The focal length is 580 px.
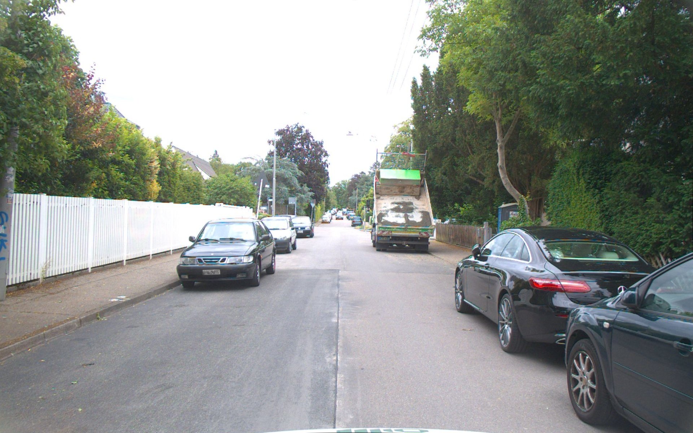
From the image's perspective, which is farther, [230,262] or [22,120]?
[230,262]

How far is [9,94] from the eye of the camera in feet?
27.5

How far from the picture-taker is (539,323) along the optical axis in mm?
6222

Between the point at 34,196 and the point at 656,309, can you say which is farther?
the point at 34,196

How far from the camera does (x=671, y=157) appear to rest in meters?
11.7

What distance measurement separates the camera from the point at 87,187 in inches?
509

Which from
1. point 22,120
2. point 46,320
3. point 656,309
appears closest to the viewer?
point 656,309

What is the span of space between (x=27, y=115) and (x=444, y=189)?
26.1m

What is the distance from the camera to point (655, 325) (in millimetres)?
3768

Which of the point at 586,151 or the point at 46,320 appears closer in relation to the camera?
the point at 46,320

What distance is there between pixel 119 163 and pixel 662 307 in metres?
13.7

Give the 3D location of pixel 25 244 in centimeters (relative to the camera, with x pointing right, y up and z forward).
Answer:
(-582, -54, 1036)

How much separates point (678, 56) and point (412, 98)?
18.1m

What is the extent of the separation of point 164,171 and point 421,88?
44.7 ft

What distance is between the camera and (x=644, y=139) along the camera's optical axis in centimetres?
1149

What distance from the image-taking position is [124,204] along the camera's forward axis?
15.2 meters

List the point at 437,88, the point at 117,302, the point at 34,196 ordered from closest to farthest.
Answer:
1. the point at 117,302
2. the point at 34,196
3. the point at 437,88

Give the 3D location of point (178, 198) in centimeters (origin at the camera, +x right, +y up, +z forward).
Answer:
(-624, 50, 2097)

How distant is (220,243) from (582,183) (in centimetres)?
843

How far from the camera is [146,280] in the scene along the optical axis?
503 inches

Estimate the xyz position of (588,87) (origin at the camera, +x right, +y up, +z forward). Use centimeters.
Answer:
(411, 207, 1012)

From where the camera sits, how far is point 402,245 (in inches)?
1020

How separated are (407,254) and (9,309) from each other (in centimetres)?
1645
